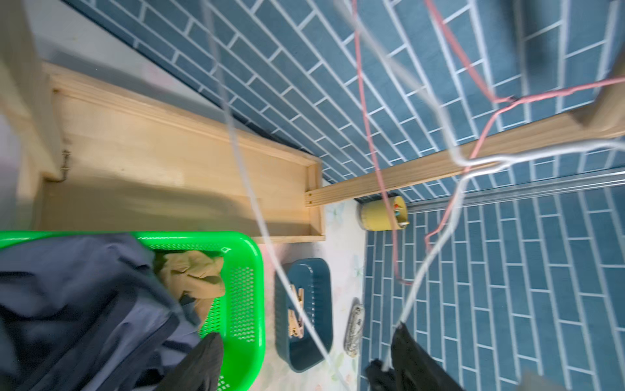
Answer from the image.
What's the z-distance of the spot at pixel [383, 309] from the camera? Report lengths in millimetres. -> ~834 millimetres
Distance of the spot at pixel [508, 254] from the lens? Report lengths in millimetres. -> ~633 millimetres
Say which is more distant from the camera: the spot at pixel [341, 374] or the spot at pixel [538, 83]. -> the spot at pixel [341, 374]
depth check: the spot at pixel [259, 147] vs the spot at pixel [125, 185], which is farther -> the spot at pixel [259, 147]
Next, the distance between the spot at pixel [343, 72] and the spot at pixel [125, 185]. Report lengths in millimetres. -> ~426 millimetres
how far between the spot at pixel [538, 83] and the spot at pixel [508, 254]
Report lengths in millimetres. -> ~462 millimetres
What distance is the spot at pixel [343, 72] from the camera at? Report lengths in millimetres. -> ~404 millimetres
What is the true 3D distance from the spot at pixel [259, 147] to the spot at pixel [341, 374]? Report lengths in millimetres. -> ~697 millimetres
